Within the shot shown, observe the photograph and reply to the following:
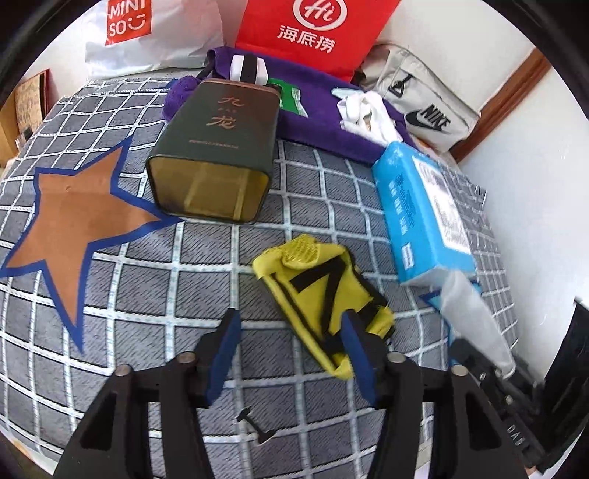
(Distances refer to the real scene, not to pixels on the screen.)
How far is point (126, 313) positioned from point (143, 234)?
0.059 metres

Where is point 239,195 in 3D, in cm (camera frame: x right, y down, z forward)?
(-3.4, -3.9, 14.2)

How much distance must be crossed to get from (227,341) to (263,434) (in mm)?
87

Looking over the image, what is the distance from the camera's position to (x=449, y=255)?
169 mm

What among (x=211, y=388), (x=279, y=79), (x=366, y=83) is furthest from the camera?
(x=366, y=83)

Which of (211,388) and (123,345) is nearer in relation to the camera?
(211,388)

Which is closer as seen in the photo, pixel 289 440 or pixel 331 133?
pixel 289 440

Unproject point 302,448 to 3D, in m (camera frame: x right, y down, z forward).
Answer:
(0.008, 0.137, 0.117)

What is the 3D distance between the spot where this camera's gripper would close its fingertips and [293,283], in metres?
0.027

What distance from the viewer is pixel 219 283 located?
0.488ft

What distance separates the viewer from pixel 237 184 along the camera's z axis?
0.131 metres

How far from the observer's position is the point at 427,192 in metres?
0.193

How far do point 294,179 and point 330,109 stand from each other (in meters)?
0.189

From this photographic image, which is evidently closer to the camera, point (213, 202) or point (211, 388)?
point (211, 388)

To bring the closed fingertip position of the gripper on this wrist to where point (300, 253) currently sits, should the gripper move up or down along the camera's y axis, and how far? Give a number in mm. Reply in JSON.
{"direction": "up", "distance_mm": 37}

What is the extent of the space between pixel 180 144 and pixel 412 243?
20.4 cm

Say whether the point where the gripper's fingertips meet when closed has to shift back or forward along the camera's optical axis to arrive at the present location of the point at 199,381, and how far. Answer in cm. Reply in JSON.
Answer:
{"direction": "back", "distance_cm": 6.8}

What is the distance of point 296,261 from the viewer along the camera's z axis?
152 millimetres

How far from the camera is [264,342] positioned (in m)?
0.142

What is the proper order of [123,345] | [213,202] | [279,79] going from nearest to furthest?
[123,345] < [213,202] < [279,79]

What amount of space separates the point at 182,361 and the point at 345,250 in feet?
0.464

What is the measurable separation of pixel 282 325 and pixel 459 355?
5.47 inches

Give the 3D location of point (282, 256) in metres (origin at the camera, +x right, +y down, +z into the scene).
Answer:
(-0.006, 0.000, 0.151)

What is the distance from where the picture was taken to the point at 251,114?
0.140 meters

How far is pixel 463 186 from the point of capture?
41.4 centimetres

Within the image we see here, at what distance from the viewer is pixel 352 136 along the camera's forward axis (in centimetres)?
22.5

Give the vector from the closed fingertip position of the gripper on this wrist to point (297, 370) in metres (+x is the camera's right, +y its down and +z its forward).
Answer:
(0.005, 0.044, 0.012)
